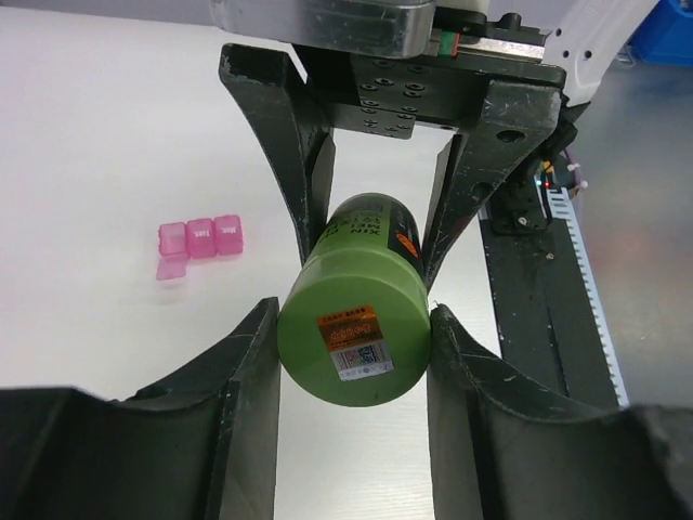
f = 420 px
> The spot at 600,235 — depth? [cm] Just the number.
53.2
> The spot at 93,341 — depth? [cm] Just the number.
41.3
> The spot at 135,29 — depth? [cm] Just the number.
61.9
